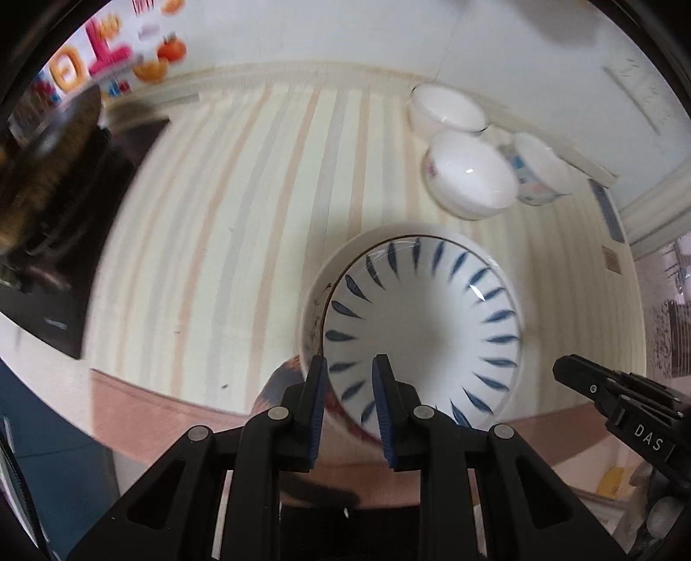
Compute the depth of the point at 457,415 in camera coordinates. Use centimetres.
19.4 cm.
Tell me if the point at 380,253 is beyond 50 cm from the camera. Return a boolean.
False
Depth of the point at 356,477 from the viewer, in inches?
7.8 in.
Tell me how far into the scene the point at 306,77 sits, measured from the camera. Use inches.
12.4 in.
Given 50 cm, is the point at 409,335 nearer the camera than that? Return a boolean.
True
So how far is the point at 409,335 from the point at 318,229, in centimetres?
13.5 cm.
